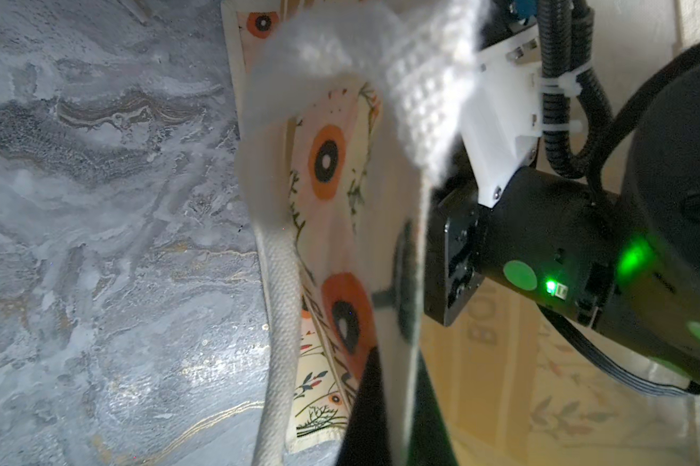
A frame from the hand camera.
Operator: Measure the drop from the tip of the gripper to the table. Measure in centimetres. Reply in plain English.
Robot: The fingertips are 24.5 centimeters off the table.
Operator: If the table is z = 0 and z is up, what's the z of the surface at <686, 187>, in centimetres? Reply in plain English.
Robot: Relative to the table, the height of the surface at <686, 187> is 29.3 centimeters.
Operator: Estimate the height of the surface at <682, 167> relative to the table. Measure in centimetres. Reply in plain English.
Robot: Measured up from the table, the surface at <682, 167> is at 29.2 centimeters.
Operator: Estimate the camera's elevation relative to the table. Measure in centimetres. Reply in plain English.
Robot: The camera is 32.7 centimeters above the table.
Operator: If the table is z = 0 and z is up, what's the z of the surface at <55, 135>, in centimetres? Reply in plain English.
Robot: The surface at <55, 135> is 0.0 centimeters above the table.
